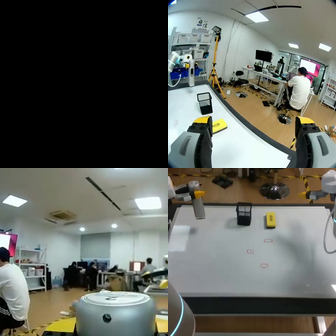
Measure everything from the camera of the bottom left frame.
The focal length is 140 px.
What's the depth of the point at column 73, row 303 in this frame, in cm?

266.0

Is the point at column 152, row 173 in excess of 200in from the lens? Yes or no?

No.

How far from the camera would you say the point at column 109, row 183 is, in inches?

98.6

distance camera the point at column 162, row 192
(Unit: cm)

241.1

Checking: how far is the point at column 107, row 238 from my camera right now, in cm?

548.9

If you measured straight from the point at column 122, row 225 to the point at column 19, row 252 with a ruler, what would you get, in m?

3.626

